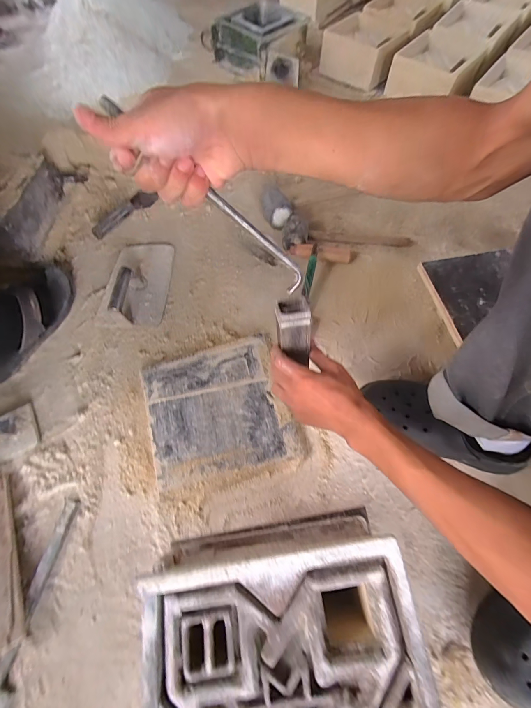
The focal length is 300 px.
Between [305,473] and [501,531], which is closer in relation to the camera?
[501,531]

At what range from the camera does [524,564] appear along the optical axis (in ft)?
0.739

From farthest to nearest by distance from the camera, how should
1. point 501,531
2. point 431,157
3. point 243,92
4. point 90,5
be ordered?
point 90,5, point 431,157, point 501,531, point 243,92

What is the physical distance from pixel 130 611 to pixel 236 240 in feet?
2.417

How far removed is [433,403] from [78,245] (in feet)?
2.767

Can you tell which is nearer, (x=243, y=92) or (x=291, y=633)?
(x=243, y=92)

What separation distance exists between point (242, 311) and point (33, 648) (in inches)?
24.78

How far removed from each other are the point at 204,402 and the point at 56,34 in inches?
66.62

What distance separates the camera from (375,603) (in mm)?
255

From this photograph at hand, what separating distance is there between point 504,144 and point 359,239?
18.19 inches

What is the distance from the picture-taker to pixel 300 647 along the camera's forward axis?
0.250 meters

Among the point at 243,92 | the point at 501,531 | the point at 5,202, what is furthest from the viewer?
the point at 5,202

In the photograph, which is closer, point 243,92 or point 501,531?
point 243,92

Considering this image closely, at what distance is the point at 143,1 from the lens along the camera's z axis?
102.4 cm

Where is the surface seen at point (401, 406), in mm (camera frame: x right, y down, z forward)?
(219, 85, 481)

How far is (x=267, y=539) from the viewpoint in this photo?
0.354 m

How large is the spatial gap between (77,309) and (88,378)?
0.561ft

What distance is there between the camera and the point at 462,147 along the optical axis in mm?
263

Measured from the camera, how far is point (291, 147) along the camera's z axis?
0.835ft

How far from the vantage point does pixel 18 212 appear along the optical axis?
0.667 m

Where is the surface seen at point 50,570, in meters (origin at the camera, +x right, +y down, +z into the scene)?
(-0.337, 0.339, 0.468)

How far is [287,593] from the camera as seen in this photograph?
0.835 feet

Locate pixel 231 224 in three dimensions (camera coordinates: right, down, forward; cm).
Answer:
(-8.5, -32.2, 74.0)
